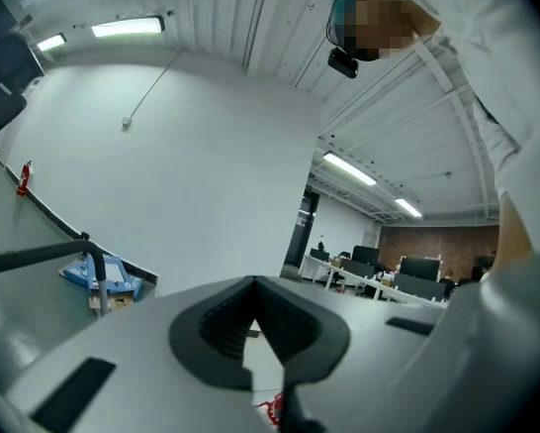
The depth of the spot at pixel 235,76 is 1.23 metres.
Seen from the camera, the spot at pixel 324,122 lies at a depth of 1.95 metres.
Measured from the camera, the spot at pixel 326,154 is 2.08 metres away.
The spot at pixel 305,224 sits 4.42 metres from the camera.
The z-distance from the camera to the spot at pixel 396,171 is 2.43 metres.
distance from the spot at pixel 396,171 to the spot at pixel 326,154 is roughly 1.68 metres
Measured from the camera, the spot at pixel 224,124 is 1.20 metres away.
